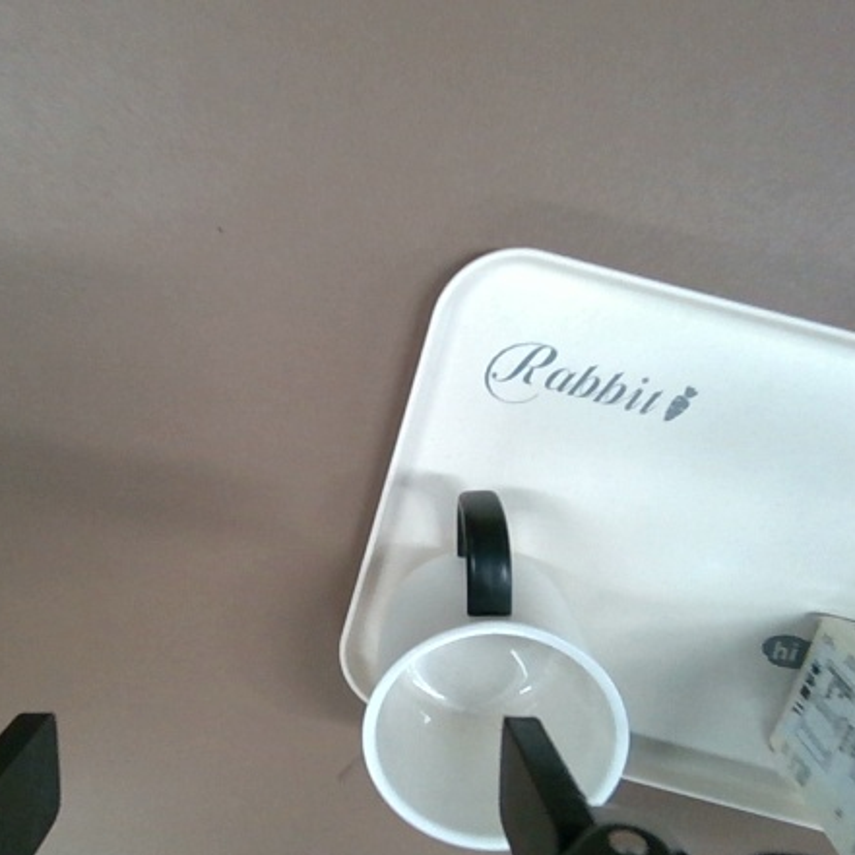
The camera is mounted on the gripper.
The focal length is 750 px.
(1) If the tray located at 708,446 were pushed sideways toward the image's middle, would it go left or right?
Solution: left
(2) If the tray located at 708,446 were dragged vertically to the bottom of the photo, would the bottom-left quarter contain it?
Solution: no
